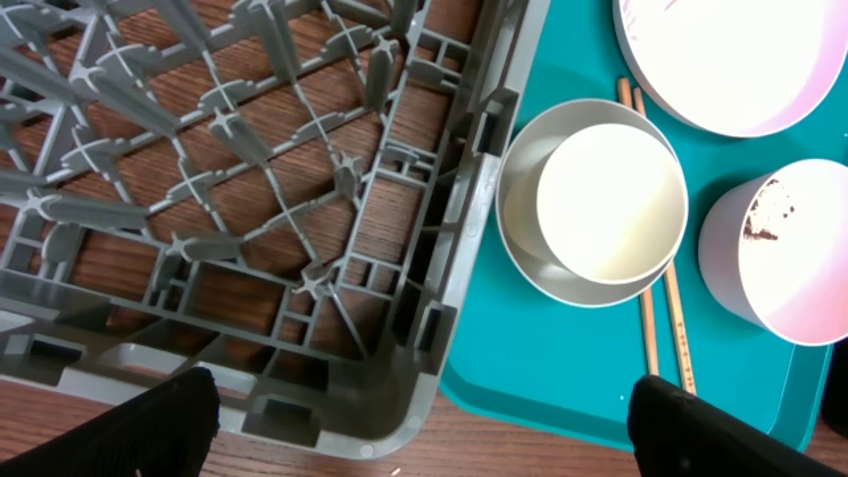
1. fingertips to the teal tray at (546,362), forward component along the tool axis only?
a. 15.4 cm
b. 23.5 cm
a.
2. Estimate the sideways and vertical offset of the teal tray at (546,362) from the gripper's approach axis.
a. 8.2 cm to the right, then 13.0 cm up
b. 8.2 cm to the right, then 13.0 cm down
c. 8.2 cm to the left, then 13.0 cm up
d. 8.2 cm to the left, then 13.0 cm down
b.
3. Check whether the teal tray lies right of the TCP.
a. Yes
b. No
a.
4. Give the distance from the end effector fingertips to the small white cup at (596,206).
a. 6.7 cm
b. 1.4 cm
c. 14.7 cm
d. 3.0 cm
c.
